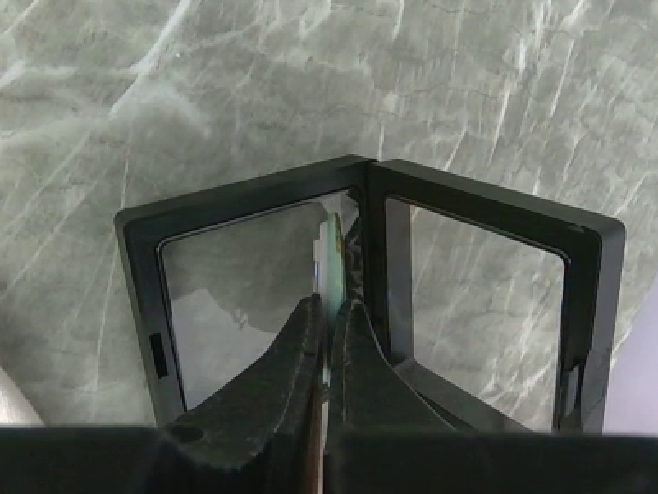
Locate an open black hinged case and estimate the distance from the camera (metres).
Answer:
(489,281), 0.232 metres

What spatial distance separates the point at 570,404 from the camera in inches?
5.20

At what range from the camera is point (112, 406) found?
0.164 meters

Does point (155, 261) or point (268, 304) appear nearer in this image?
point (155, 261)

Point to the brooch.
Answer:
(335, 256)

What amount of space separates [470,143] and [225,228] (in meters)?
0.086

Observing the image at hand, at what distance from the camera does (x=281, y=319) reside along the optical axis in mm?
185

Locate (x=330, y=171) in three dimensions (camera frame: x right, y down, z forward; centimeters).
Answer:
(0.1, -1.9, 16.5)

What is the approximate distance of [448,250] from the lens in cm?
21.5

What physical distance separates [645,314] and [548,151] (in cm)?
16.5

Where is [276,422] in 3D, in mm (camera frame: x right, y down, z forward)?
(-6, 22, 81)

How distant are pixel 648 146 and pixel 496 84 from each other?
100mm

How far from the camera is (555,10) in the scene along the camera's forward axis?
0.207 metres

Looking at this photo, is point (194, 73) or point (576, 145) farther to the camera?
point (576, 145)

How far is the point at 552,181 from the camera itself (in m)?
0.234

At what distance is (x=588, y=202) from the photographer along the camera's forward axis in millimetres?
251

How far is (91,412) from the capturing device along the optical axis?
16.2 centimetres

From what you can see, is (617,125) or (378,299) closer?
(378,299)

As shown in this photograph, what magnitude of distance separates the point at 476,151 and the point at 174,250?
104mm
